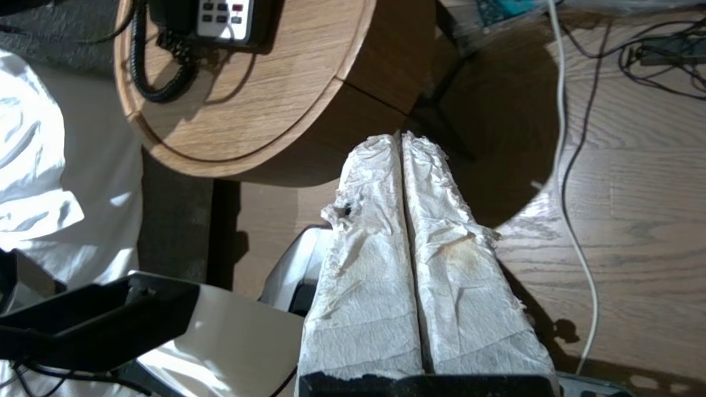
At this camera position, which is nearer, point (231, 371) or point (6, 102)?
point (231, 371)

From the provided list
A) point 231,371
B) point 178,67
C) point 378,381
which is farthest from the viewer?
point 178,67

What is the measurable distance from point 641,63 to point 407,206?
3.003 ft

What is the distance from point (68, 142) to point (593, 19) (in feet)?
3.310

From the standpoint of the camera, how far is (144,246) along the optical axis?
1.017 meters

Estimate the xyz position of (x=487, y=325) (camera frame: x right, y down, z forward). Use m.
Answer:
(0.022, 0.020, 0.076)

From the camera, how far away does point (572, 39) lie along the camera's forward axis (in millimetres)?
885

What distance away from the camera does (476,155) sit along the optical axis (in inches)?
38.79

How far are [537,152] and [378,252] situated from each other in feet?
3.008

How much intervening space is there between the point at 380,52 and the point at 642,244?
2.164 feet

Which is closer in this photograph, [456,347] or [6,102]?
[456,347]

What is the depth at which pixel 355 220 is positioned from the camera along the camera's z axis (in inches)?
3.73

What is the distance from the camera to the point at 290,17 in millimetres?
479

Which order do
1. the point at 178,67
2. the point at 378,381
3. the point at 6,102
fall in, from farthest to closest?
the point at 6,102
the point at 178,67
the point at 378,381

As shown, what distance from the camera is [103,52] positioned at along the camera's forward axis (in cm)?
88.1

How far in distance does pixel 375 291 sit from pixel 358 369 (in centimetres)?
1.4

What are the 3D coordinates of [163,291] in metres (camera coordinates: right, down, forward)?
(-0.162, 0.079, 0.403)

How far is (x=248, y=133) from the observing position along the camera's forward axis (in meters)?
0.495

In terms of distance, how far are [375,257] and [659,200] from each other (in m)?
0.904

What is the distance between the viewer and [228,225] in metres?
1.275

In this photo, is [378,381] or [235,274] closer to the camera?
[378,381]

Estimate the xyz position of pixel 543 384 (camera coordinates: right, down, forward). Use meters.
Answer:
(0.027, 0.026, 0.067)

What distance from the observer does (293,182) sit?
0.574 metres
